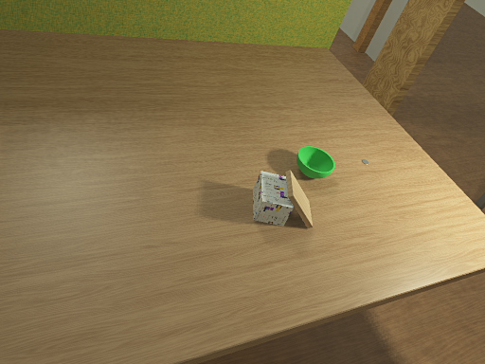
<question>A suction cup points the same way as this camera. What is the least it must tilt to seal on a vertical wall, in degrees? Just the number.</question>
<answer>41</answer>
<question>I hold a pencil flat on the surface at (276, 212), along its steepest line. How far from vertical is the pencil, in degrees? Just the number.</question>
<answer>0</answer>
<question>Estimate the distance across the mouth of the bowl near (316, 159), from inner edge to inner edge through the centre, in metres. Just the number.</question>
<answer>0.092</answer>
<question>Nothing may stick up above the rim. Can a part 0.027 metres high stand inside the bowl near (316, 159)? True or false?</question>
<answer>True</answer>
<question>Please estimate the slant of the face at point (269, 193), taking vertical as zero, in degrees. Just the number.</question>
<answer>90</answer>
